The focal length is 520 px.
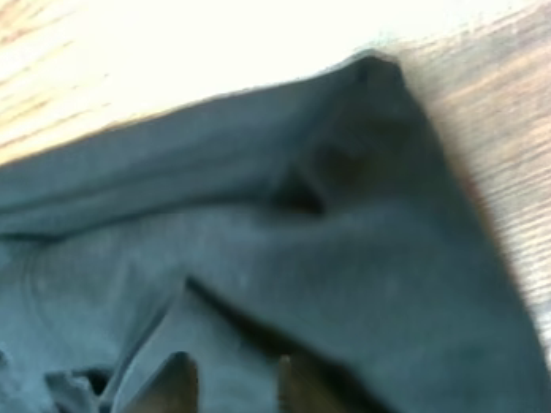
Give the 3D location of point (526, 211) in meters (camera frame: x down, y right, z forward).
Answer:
(0.001, 0.080, 0.172)

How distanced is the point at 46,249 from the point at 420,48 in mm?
146

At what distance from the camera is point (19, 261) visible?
181mm

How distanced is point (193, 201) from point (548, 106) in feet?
0.394

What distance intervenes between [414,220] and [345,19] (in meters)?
0.066

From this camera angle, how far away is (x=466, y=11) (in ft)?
0.514

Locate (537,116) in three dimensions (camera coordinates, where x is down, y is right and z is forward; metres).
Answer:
(-0.028, 0.080, 0.162)

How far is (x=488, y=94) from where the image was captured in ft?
0.534

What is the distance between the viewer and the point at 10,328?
17.2 centimetres

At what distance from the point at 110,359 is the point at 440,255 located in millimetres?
114

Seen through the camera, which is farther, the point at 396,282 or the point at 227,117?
the point at 227,117

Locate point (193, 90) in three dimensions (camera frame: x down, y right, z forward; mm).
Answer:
(-41, -29, 179)

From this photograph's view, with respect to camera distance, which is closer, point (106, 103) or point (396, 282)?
point (396, 282)

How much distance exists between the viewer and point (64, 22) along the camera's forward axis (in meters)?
0.180

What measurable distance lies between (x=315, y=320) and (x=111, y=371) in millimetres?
75

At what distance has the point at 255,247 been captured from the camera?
0.159 meters

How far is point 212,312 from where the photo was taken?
164 mm

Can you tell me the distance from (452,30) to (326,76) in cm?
4.0

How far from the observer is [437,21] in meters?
0.159

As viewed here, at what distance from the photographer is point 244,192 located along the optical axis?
185 mm

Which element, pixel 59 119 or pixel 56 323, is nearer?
pixel 56 323
